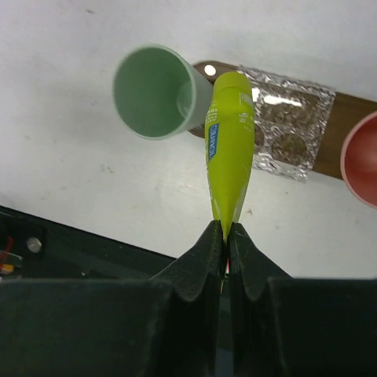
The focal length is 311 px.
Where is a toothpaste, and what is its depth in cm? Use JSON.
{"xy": [231, 141], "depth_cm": 16.5}
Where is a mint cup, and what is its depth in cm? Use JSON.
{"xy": [150, 89], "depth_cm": 34.6}
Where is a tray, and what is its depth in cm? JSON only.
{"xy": [350, 110], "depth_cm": 37.2}
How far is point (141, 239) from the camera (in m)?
0.511
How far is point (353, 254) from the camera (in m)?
0.434
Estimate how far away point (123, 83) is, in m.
0.306
